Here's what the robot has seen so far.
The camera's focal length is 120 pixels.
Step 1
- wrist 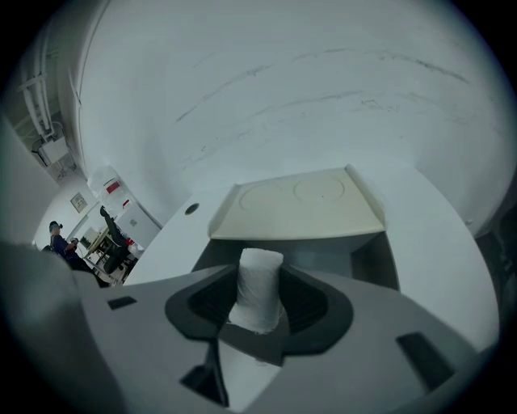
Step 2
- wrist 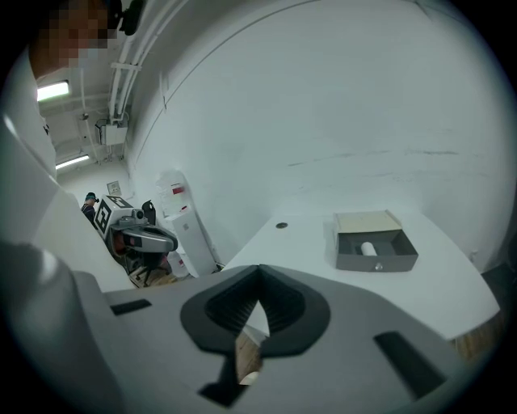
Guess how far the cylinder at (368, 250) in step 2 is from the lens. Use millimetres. Close to 267 millimetres.
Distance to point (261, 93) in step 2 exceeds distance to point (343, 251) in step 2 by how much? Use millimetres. It's 182 millimetres deeper.
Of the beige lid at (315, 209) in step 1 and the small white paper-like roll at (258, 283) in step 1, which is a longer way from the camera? The beige lid is the more distant one.
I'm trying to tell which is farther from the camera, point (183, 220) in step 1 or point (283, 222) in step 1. I'd go with point (183, 220) in step 1.
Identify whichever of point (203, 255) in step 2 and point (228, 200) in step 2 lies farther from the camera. Point (203, 255) in step 2, I'd say.
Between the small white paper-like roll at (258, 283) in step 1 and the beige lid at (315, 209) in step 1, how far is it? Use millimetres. Estimated: 104 millimetres.
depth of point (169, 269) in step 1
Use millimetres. I'd say 227 millimetres.
